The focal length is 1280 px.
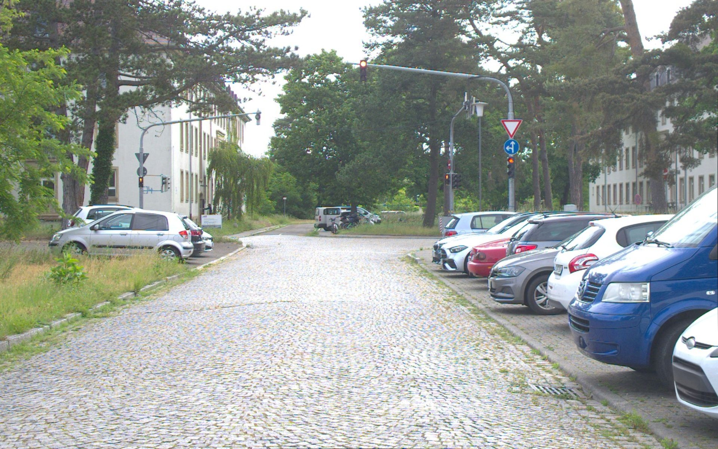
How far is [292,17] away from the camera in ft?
178

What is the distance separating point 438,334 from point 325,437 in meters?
7.44

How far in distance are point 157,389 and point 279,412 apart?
1.75m

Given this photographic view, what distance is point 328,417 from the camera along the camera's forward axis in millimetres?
9545

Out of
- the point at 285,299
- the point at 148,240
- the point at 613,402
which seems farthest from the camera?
the point at 148,240

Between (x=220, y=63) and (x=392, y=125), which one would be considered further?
(x=392, y=125)

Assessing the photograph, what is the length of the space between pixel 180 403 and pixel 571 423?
307cm

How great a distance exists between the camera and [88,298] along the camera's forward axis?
1963 centimetres

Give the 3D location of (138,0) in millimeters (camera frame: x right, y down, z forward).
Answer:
(-8910, -8910, 52433)

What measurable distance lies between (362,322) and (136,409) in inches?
304

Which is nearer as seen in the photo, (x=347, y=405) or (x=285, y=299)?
(x=347, y=405)

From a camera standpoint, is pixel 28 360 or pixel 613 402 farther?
pixel 28 360

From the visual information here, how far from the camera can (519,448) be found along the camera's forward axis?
336 inches

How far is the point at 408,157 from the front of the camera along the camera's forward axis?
248 ft

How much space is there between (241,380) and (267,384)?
0.39 m

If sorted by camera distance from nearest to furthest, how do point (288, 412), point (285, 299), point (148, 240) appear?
1. point (288, 412)
2. point (285, 299)
3. point (148, 240)

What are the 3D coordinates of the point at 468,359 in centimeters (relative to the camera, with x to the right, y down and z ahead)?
(117, 145, 1338)

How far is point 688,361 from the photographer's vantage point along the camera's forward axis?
9.26 m

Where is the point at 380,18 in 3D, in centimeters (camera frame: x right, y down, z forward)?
(140, -1195, 7648)

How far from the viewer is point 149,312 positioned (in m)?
19.6

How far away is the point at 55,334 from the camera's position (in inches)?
643

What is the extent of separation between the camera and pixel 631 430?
9.66m

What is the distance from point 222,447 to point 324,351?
215 inches
